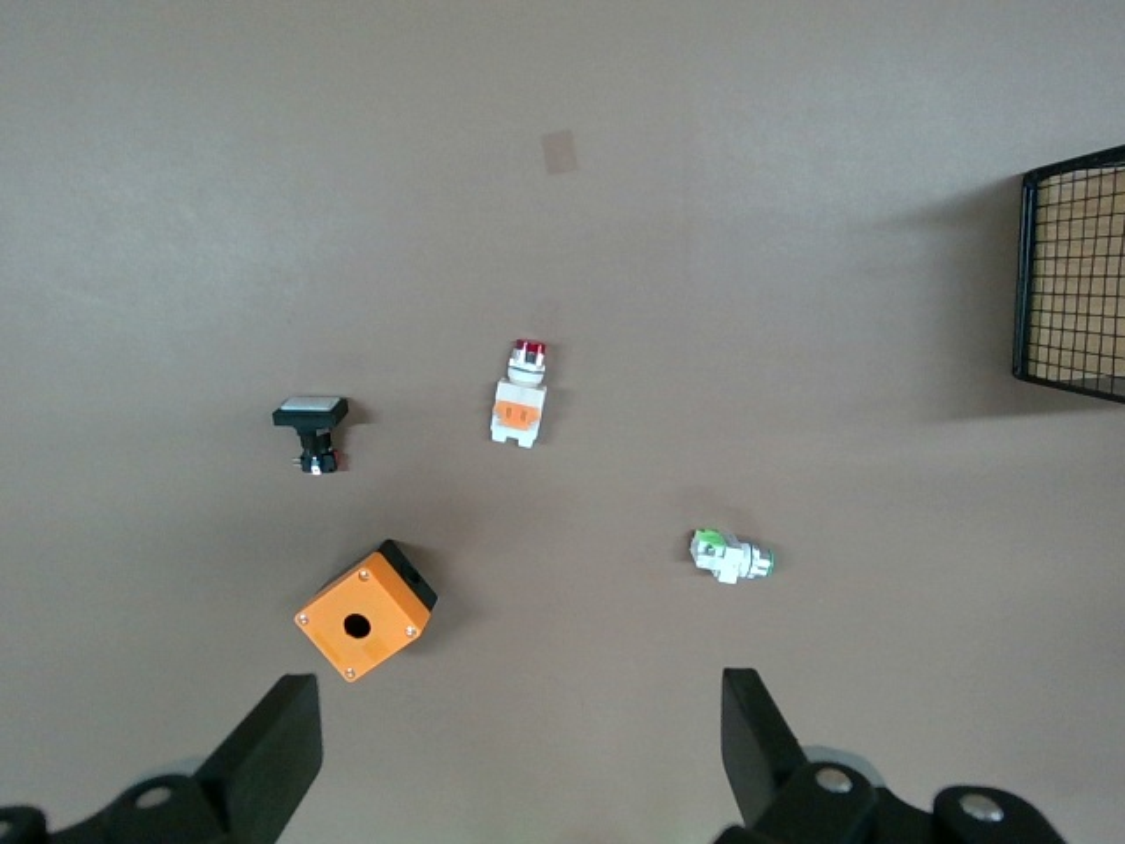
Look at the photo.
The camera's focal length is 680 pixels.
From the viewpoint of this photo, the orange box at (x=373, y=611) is 21.1 in away.
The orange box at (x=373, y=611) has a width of 3.8 in.
